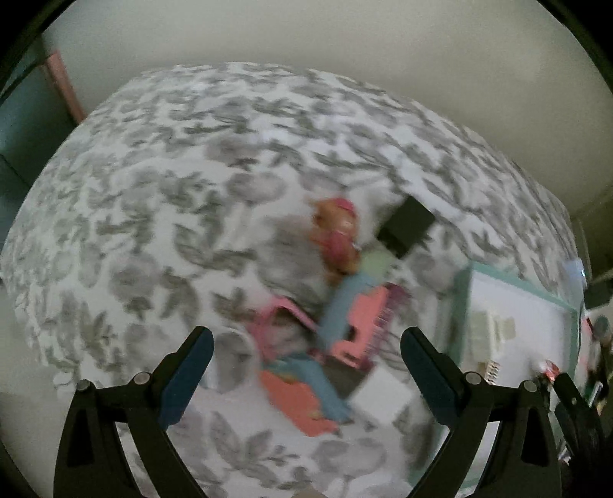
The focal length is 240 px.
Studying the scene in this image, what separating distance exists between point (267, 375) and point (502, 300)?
10.09 inches

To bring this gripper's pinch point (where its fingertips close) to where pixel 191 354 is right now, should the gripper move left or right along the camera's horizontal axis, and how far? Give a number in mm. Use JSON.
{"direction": "left", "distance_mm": 47}

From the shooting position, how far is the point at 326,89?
0.31 metres

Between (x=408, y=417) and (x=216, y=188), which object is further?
(x=216, y=188)

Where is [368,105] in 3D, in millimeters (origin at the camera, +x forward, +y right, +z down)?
(301, 99, -249)

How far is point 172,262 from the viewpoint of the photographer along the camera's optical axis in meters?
0.20

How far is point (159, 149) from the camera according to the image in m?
0.25

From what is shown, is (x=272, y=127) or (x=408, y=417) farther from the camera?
(x=272, y=127)

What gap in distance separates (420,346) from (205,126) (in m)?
0.35

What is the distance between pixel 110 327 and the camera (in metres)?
0.17

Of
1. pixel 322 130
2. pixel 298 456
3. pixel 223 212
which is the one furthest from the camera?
pixel 322 130

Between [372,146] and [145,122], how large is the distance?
14.68 inches

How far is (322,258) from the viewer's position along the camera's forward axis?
8.17 inches

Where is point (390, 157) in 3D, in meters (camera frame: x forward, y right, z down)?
(0.256, 0.105, -0.131)

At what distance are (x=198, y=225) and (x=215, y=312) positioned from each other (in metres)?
0.09

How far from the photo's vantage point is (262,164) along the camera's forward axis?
0.24 m

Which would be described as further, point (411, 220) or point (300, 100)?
point (300, 100)

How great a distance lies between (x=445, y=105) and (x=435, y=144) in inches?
6.62

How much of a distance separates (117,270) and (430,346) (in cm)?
27.5

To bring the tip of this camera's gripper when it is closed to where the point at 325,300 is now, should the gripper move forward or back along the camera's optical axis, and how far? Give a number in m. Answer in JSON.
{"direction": "forward", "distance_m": 0.064}

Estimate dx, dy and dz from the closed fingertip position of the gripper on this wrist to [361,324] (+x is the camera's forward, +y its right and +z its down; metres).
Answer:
(0.030, 0.040, 0.009)

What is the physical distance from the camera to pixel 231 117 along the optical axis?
0.28 meters

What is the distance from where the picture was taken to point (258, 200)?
226 mm

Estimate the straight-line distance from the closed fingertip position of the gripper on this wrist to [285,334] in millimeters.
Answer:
59

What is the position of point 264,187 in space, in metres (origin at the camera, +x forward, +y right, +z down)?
(0.232, -0.042, -0.078)

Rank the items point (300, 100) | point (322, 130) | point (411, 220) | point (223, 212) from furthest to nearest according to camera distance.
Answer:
point (300, 100) > point (322, 130) > point (223, 212) > point (411, 220)

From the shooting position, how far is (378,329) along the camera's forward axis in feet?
0.58
